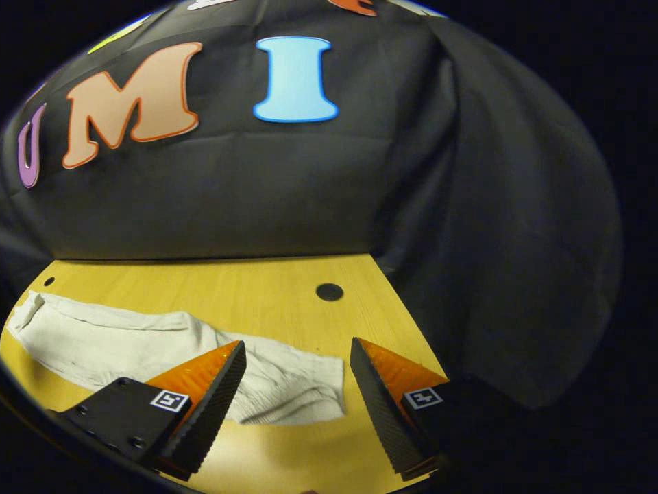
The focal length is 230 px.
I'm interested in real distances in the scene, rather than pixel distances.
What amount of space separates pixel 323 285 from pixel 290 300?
0.083 meters

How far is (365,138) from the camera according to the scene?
0.381m

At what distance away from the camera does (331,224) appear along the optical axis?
481 mm

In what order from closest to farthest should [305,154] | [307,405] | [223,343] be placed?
[307,405]
[223,343]
[305,154]

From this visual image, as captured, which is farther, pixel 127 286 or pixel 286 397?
pixel 127 286

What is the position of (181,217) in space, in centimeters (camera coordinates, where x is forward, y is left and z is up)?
(37.1, 29.8, 7.1)

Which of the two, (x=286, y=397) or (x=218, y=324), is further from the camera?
(x=218, y=324)

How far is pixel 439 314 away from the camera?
1.897 ft

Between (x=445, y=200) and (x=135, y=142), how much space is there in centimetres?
71.7

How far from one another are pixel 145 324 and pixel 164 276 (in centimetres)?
17.5

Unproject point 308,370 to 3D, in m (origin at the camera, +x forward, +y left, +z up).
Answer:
(0.248, 0.022, -0.185)

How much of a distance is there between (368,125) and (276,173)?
213 mm

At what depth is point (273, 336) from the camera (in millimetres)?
310

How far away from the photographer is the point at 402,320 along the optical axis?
0.369 meters

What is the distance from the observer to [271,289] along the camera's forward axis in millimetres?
413

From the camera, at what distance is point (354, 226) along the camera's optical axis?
500 mm

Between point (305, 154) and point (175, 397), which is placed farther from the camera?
point (305, 154)

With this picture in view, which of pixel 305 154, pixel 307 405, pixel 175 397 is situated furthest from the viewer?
pixel 305 154

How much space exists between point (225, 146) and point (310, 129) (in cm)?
15.9

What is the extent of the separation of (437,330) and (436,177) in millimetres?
497

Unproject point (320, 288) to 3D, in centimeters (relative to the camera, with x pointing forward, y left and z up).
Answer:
(43.4, 1.6, -9.5)

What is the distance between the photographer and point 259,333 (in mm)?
312

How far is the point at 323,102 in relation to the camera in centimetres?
32.4
